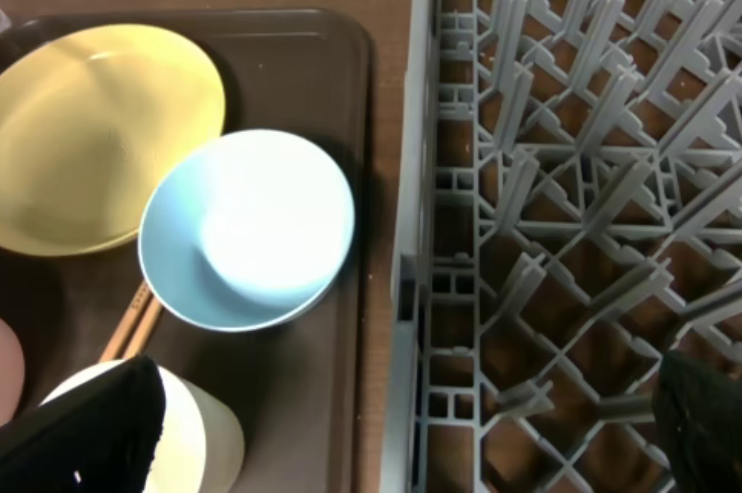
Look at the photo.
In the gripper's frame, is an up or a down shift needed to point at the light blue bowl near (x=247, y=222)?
down
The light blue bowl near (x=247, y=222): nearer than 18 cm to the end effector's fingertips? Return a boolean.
false
